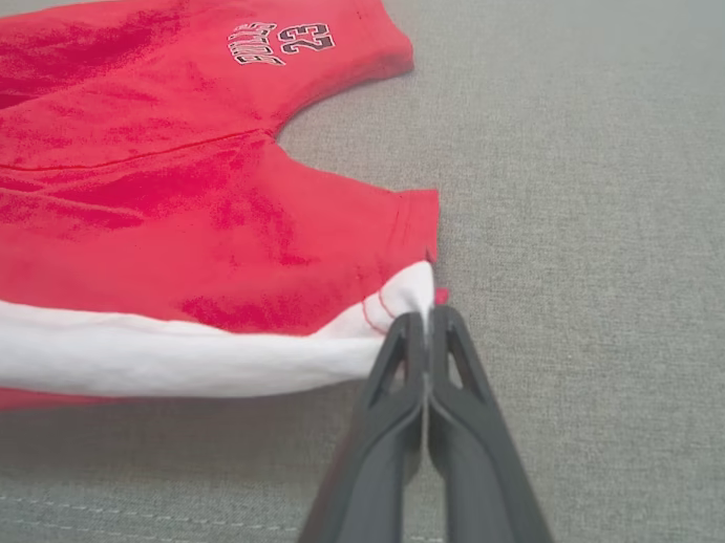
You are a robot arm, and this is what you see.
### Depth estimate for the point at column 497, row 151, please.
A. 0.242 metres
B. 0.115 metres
A

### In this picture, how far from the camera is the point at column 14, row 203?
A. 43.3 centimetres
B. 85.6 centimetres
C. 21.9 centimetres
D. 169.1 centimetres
C

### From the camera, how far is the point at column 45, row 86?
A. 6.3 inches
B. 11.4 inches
B

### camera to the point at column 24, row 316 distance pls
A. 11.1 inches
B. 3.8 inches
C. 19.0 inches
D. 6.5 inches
D

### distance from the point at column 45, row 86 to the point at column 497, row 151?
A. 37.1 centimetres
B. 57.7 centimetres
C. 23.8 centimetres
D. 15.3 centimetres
C

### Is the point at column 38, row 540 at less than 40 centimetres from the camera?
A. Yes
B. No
A

